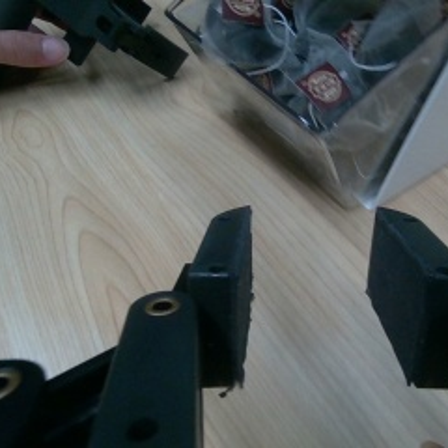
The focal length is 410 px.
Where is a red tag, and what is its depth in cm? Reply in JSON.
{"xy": [323, 86], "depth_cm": 17.5}
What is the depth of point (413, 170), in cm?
23.4
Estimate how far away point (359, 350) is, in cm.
18.3
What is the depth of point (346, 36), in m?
0.175
